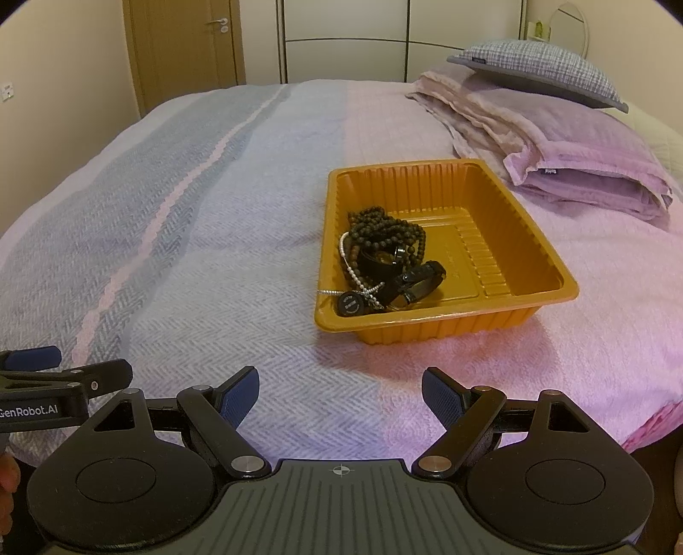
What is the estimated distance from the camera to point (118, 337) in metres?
0.244

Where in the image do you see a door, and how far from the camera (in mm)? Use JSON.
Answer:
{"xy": [187, 46], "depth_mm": 1488}

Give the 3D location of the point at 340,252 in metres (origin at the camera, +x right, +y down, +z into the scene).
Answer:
(0.000, -0.039, 0.293)

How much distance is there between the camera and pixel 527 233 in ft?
0.865

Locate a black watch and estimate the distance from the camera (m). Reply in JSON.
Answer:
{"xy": [421, 278], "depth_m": 0.277}

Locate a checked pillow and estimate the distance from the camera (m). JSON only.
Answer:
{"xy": [542, 68], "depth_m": 0.468}

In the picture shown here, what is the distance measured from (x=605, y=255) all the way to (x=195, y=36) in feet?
7.883

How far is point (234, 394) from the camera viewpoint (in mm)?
100

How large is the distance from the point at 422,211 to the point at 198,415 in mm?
398

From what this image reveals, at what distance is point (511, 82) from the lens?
544mm

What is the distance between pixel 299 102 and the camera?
85.9 cm

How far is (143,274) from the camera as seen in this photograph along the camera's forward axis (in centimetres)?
31.7

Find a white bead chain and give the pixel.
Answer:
(357, 280)

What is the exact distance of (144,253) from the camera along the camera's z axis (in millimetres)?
343

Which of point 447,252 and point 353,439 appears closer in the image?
point 353,439

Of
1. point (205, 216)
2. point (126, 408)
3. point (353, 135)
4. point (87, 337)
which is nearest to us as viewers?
point (126, 408)

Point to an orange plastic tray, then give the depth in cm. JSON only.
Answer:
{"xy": [512, 238], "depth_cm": 29.3}

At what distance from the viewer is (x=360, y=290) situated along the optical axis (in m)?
0.270

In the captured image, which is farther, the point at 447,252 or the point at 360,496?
the point at 447,252

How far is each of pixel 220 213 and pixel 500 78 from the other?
2.257 ft

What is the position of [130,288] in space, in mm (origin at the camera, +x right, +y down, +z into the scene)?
(-229, -7, 298)

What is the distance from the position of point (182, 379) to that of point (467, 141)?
0.690 meters
